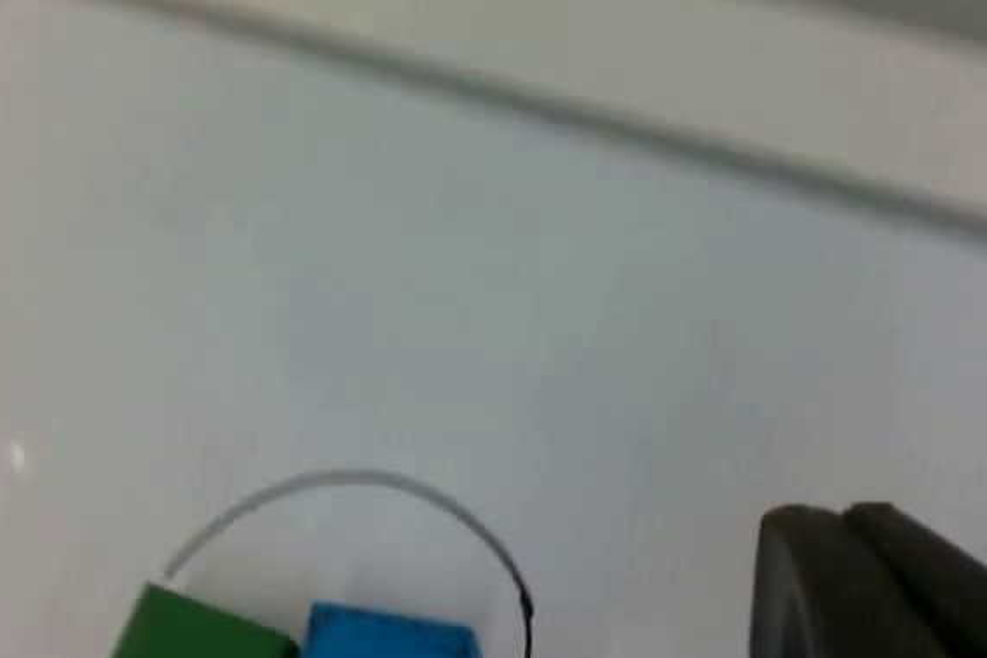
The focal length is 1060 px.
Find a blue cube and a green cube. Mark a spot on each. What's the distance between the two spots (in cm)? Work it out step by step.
Blue cube: at (353, 646), depth ≈ 31.1 cm
Green cube: at (178, 639), depth ≈ 32.1 cm
Difference across the image ≈ 5.3 cm
Depth difference = 32.1 - 31.1 = 1.0 cm
Total distance = sqrt(difference across the image^2 + depth difference^2) = sqrt(5.3^2 + 1.0^2) = 5.4 cm
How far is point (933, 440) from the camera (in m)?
0.38
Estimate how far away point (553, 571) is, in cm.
37.0
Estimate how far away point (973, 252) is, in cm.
41.5
